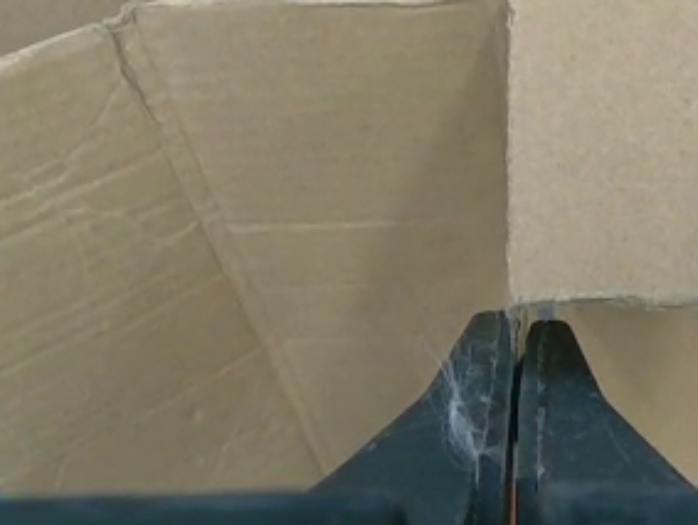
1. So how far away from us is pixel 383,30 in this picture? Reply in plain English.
The estimated depth of pixel 383,30 from the camera is 5.8 inches.
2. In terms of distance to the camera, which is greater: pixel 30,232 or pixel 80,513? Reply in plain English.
Of the two, pixel 30,232 and pixel 80,513, the farther is pixel 30,232.
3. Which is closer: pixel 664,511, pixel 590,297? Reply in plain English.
Checking pixel 664,511 against pixel 590,297, the one with less depth is pixel 664,511.
